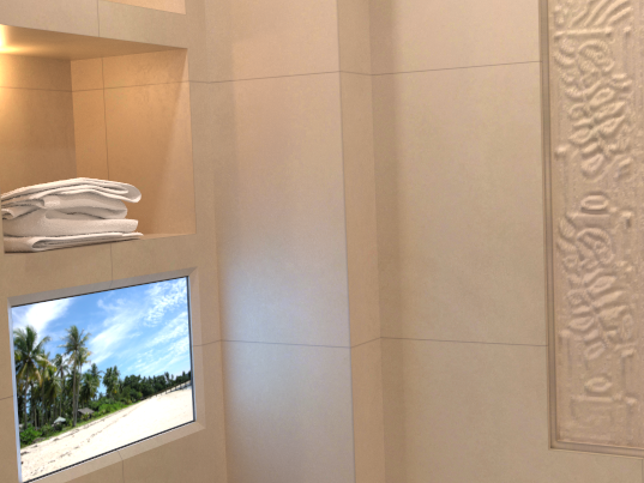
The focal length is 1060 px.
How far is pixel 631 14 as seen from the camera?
2265 mm

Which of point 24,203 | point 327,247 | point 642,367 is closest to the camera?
point 24,203

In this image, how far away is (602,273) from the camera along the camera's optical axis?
7.69 feet

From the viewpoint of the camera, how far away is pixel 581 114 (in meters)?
2.34

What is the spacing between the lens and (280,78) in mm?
2522

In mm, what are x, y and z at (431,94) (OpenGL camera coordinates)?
(256, 346, -2488)

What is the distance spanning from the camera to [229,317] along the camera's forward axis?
8.70 ft

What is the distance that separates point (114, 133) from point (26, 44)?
0.37 meters

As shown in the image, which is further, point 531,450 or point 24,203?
point 531,450

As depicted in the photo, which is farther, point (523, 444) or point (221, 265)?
point (221, 265)

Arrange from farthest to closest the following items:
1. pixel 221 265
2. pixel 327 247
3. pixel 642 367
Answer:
pixel 221 265 > pixel 327 247 > pixel 642 367

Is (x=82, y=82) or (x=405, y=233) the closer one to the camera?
(x=405, y=233)

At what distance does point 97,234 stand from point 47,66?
61cm

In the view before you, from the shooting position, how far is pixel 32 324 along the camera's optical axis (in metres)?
2.16

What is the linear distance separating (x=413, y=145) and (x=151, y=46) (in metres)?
0.65

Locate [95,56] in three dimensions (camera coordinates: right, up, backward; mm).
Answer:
(-564, 460, -2674)

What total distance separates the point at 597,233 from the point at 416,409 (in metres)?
0.62

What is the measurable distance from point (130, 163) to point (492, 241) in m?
0.92

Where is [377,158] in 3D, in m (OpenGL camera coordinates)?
(0.13, 0.20, -2.57)

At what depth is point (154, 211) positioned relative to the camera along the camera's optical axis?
8.70 feet

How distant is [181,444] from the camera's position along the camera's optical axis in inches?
99.9

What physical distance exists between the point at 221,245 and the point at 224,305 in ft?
0.49

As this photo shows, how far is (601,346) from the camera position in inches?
92.8
